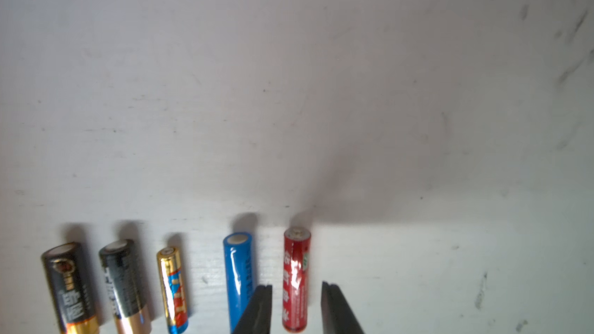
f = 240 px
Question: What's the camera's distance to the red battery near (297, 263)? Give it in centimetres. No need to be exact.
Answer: 11 centimetres

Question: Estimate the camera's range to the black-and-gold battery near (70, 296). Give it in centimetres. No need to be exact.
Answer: 11 centimetres

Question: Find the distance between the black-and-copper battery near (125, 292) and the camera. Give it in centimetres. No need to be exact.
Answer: 11 centimetres

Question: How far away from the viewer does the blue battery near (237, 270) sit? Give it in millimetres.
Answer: 109 millimetres

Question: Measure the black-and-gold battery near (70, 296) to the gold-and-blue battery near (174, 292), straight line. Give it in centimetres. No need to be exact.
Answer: 5 centimetres

